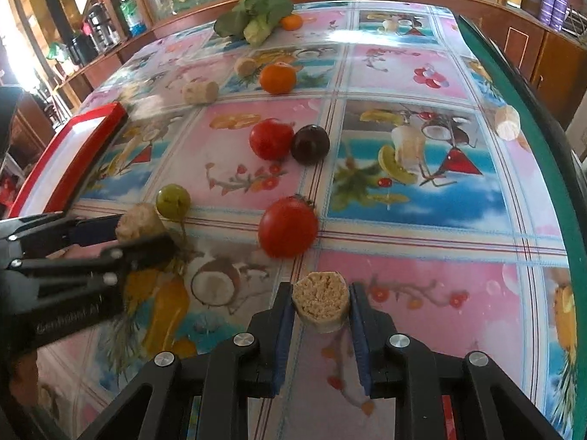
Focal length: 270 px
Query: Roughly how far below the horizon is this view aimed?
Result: 57 degrees
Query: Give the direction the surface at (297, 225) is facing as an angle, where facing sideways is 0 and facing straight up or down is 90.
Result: 51 degrees
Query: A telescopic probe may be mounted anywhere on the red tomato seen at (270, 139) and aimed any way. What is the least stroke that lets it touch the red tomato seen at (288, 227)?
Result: 5.4 cm
